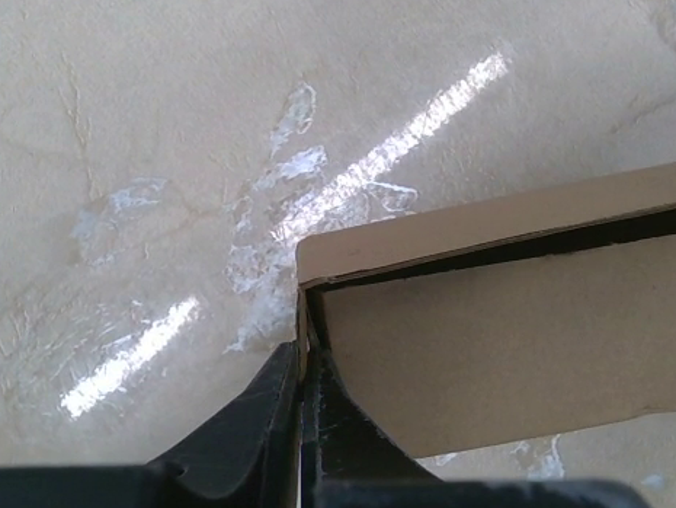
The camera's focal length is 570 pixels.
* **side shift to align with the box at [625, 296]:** Right by 8 centimetres.
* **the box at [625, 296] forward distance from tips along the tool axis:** 1 centimetre.
